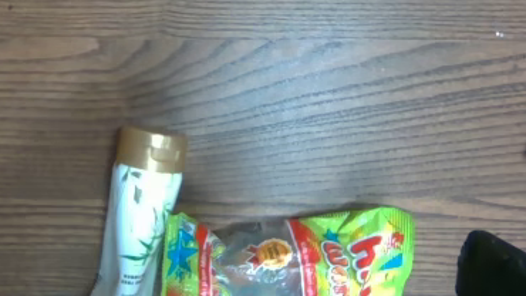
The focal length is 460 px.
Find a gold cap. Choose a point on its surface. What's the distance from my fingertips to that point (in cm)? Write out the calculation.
Where the fingertips would meet: pixel (205, 255), depth ≈ 9.5 cm
Gold cap: pixel (152, 148), depth ≈ 30.3 cm
Ahead = object depth - fingertip depth = 30.3 - 9.5 = 20.8 cm
Right of the fingertips ≈ -3.7 cm
Down from the fingertips ≈ 0.3 cm
Straight-line distance = √(ahead² + right² + down²) = √(20.8² + (-3.7)² + 0.3²) = 21.1 cm
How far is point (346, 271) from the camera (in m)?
0.303
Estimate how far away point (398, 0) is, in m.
0.360
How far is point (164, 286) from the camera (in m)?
0.321
